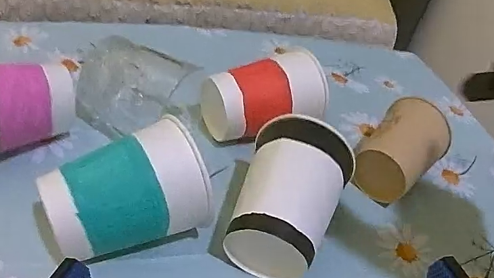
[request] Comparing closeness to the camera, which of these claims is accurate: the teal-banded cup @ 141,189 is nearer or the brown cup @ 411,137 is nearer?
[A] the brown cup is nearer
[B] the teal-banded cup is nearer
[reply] B
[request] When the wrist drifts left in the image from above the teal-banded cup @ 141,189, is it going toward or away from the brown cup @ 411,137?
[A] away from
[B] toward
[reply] A
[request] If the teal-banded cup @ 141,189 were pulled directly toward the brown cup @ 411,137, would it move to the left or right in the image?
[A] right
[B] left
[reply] A
